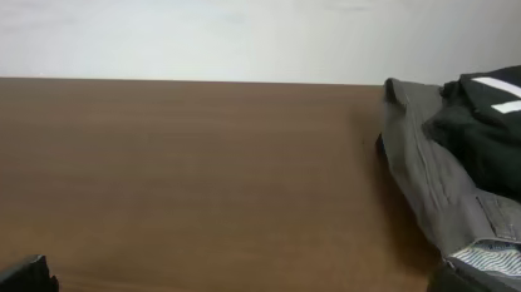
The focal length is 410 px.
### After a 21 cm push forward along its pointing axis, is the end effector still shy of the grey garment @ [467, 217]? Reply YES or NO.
NO

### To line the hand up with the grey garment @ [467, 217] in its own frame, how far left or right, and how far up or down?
Go 15.0 cm right and 9.5 cm down.

